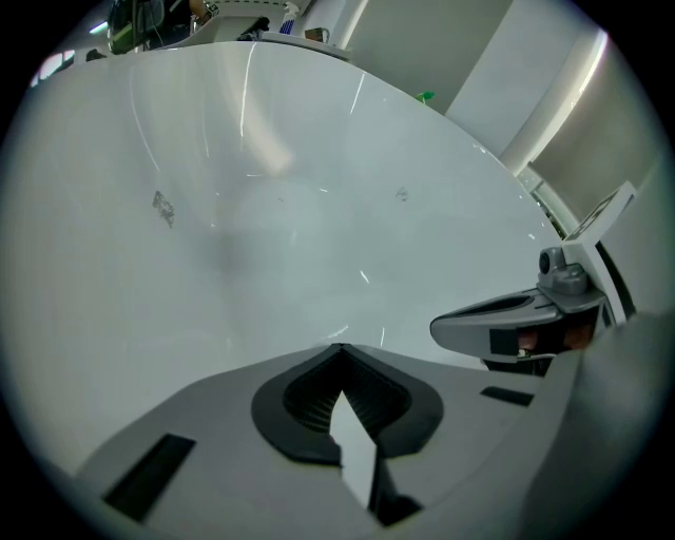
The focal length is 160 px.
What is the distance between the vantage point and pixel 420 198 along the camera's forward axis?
13.34 inches

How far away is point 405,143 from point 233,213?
0.538 meters

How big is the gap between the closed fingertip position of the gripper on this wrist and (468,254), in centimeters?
29.4

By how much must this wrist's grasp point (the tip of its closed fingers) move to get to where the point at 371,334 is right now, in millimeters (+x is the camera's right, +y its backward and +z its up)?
(76, -266, -113)

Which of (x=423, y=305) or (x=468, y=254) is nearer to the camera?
(x=468, y=254)

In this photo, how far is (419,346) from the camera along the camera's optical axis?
1.052 ft

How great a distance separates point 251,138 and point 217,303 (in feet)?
1.989

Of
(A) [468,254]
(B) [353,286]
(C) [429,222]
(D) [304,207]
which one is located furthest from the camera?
(D) [304,207]

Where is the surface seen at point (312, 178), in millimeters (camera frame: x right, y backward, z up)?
(-102, -586, 361)

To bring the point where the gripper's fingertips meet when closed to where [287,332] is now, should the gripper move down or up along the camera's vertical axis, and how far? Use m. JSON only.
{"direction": "down", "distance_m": 0.088}

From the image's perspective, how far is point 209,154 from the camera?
1.074 feet

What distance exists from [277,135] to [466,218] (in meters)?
0.710

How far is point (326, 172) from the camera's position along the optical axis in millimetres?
568

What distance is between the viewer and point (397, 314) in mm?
372

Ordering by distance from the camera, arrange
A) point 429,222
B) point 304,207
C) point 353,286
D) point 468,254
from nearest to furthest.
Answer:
point 468,254
point 429,222
point 353,286
point 304,207

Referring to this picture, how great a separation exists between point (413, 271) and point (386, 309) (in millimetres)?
118

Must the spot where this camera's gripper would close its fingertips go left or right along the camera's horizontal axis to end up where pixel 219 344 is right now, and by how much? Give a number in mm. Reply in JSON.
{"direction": "left", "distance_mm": 241}

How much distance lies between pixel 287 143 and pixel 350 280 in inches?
23.89

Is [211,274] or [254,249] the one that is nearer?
[211,274]

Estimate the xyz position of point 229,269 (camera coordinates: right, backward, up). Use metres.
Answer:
(-0.267, -0.347, -0.003)

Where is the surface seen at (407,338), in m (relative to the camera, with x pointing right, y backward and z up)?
(0.163, -0.340, -0.164)

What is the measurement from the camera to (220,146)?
0.374m

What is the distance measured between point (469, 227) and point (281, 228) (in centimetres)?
48.5

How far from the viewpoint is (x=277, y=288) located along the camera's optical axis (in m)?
0.371

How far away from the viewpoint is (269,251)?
1.364ft

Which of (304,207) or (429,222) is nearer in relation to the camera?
(429,222)

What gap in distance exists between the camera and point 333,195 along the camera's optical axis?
551 mm
